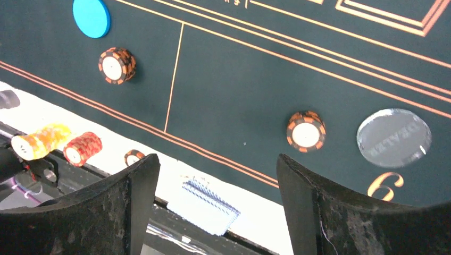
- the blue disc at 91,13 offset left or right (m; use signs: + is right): -0.16
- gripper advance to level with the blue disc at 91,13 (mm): 207
